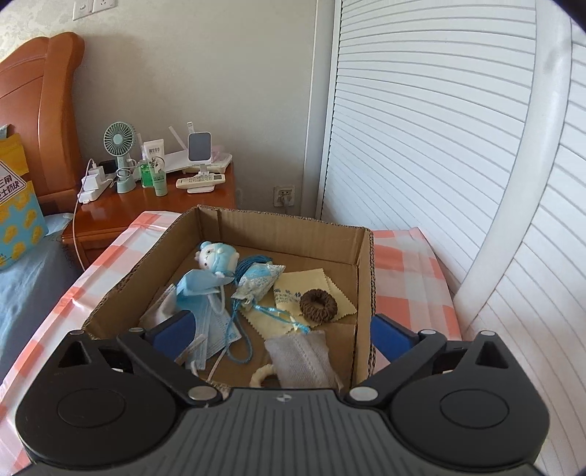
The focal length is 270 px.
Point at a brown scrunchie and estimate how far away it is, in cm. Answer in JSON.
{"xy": [318, 306], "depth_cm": 30.5}
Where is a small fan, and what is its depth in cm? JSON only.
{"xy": [119, 136], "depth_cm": 63.0}
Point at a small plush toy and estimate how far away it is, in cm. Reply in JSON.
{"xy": [218, 258], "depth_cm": 31.7}
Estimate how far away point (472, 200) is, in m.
0.339
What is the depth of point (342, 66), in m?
0.700
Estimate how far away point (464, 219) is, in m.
0.362
